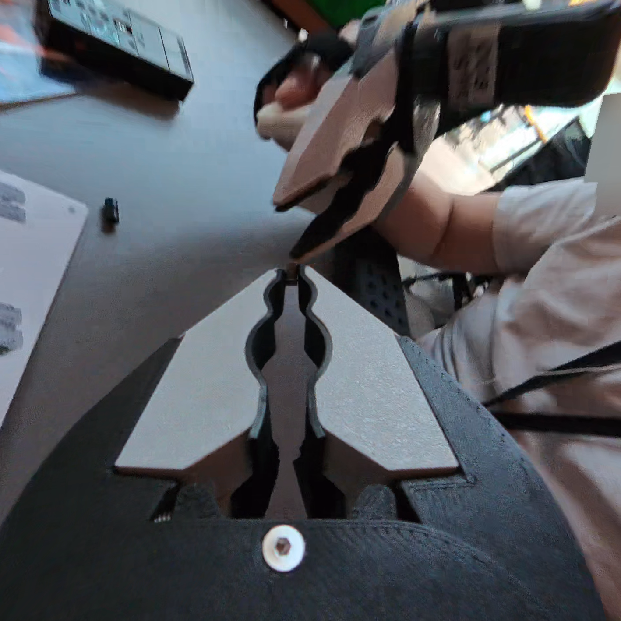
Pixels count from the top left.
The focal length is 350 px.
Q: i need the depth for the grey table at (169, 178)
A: 267 mm
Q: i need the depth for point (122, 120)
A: 258 mm
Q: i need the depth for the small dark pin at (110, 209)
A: 215 mm
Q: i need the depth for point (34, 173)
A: 199 mm
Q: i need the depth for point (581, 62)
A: 165 mm
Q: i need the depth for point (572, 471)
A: 292 mm
